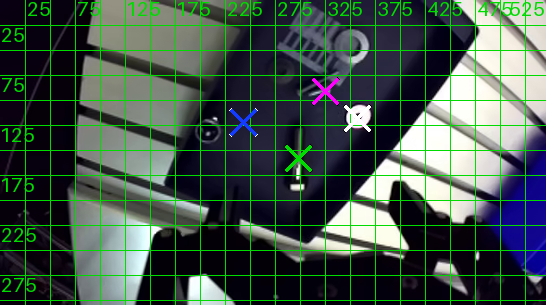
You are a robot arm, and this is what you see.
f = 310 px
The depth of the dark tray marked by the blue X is 0.216 meters.
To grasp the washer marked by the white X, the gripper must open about 0.019 meters.
